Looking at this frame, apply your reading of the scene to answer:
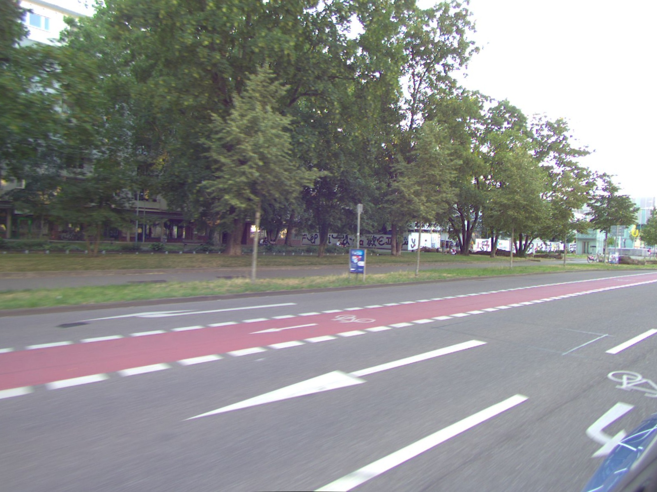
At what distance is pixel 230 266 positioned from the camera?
1740 centimetres

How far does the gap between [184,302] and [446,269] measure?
1557 cm

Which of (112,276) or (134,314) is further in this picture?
(112,276)

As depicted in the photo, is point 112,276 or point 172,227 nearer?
point 112,276

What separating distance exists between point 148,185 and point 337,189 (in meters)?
10.2

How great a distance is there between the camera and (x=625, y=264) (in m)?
34.3

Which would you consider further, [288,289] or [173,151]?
[173,151]

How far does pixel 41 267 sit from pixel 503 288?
1626cm

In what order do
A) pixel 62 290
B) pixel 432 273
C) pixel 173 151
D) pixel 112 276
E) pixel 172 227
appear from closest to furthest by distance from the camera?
pixel 62 290
pixel 112 276
pixel 173 151
pixel 432 273
pixel 172 227

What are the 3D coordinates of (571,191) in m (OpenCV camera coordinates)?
(17.96, -3.91, 31.31)

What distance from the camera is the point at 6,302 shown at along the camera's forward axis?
26.7ft

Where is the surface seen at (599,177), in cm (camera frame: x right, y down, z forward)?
(2565, -625, 4024)

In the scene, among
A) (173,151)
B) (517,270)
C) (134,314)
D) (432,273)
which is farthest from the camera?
(517,270)

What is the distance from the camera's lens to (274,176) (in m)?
14.0

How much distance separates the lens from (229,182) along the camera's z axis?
1280 centimetres

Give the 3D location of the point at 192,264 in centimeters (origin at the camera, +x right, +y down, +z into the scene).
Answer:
(-571, 75, 1676)

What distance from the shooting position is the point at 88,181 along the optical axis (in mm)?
15634

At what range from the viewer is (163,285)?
12276 mm

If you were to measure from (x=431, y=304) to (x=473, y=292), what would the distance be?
11.2 feet

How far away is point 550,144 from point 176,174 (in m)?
38.3

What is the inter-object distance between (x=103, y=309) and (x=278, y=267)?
35.5 feet

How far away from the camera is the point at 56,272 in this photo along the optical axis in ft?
42.8

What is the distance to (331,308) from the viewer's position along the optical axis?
9.53 m
